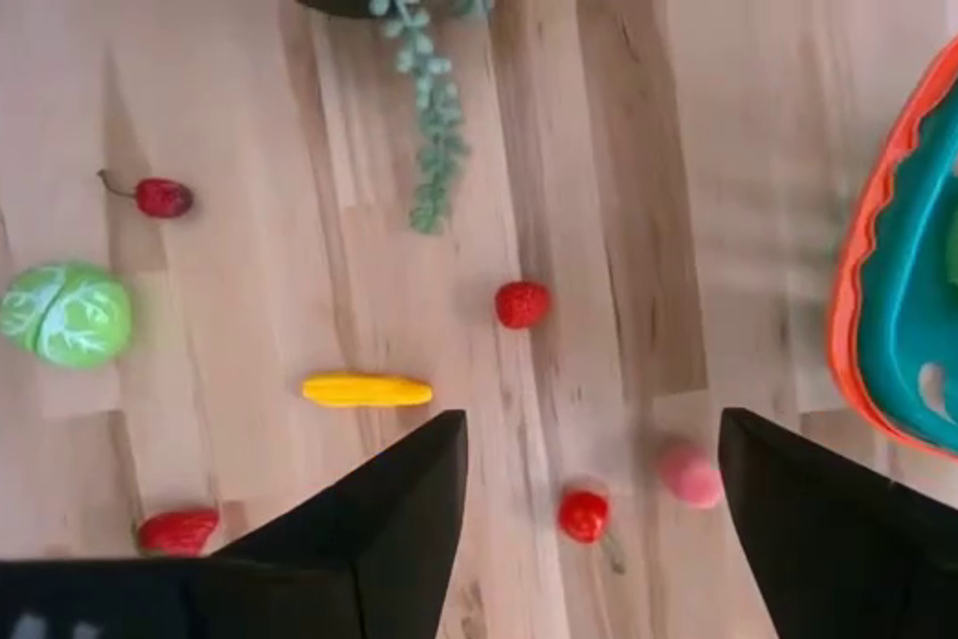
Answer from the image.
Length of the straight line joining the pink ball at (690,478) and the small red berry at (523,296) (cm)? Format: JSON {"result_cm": 11.7}
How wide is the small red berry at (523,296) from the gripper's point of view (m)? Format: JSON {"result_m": 0.026}
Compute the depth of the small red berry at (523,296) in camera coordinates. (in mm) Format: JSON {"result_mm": 285}
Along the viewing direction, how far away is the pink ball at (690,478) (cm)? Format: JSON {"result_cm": 28.1}
